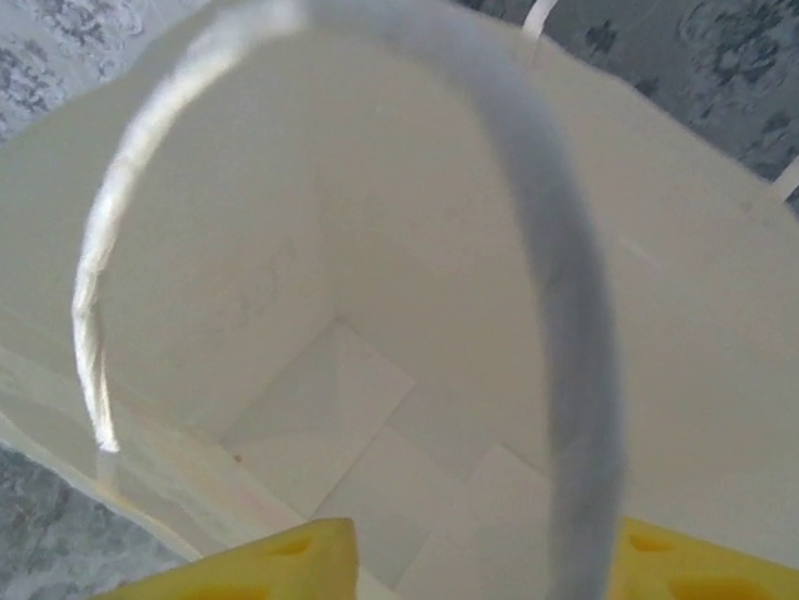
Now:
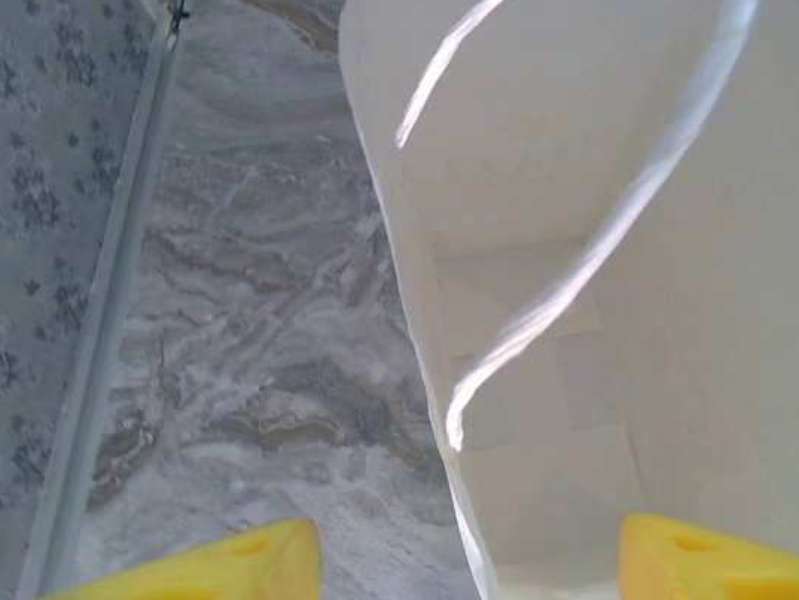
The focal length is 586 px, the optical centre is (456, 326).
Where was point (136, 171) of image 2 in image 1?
out of view
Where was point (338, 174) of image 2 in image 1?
[8, 504]
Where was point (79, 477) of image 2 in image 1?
out of view
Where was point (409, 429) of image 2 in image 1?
out of view
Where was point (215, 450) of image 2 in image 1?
out of view
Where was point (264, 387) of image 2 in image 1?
out of view
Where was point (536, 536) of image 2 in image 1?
out of view
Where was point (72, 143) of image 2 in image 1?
out of view
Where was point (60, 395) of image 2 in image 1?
out of view
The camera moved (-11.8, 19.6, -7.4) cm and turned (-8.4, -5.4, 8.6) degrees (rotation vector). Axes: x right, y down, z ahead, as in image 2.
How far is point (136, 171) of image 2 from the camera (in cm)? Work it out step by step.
In image 1: out of view, so can't triangulate
Depth by eye: about 47.3 cm
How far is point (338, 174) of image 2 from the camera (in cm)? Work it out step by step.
In image 1: (8, 504)
Lens distortion: small
Without the rotation = (8, 504) rotated by (8.4, 5.4, -8.6) degrees = (126, 460)
Shift in y = 460 - 174 = 286 px
Pixels from centre = 460 - 326 = 134 px
Depth = (focal length * move down - pixels from centre * move ahead) / shift = (586 * 19.6 - 134 * (-7.4)) / 286 = (11485.6 - (-991.6)) / 286 = 12477.2 / 286 = 43.6 cm
